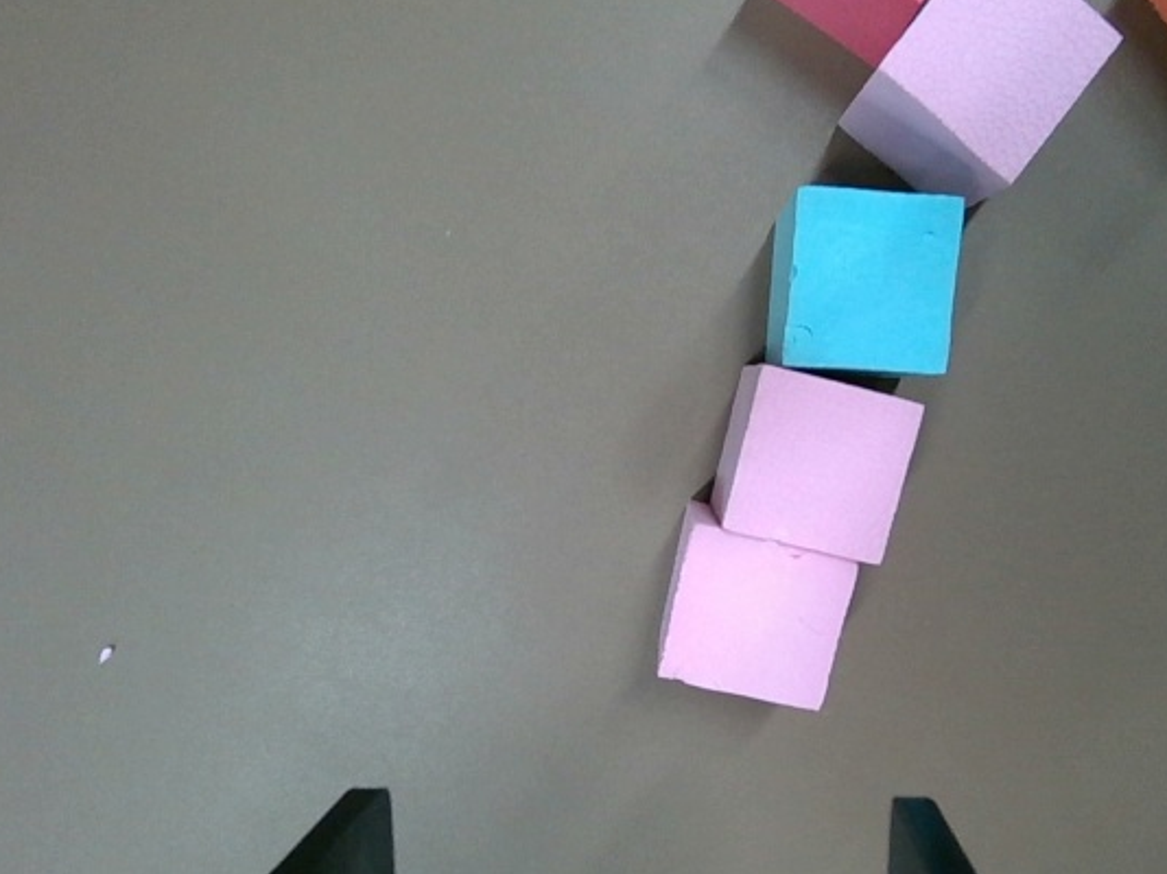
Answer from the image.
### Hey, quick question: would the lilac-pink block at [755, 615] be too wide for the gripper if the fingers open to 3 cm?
yes

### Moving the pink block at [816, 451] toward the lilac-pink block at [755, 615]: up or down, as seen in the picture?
down

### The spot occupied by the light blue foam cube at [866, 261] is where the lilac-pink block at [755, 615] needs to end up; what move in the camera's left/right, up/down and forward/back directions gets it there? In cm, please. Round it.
right: 4 cm, up: 12 cm, back: 2 cm

